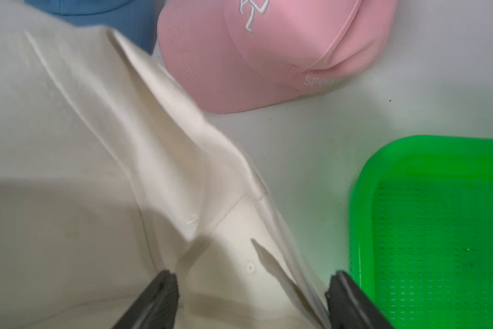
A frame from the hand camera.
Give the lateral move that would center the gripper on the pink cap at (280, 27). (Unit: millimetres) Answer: 28 to the right
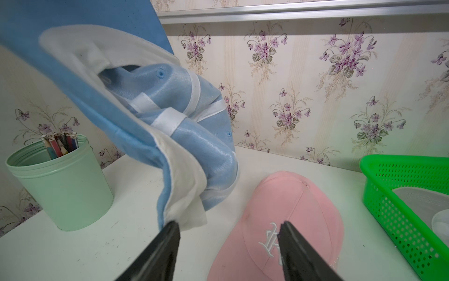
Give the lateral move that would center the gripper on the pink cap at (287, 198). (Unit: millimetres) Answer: 98 to the right
